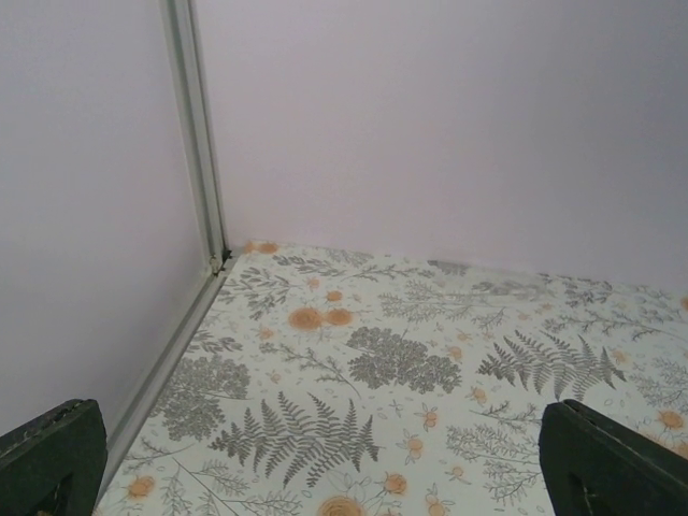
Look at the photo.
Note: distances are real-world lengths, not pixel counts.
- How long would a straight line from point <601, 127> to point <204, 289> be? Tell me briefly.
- Straight line: 53.8 cm.
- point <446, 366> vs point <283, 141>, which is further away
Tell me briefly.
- Point <283, 141> is further.
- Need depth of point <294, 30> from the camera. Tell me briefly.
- The camera is 51.8 cm from point <294, 30>.
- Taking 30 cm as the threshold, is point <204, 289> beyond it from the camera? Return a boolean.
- True
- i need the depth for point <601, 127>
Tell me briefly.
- Somewhere near 53.3 cm.
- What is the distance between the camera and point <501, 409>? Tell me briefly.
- About 47.4 cm.
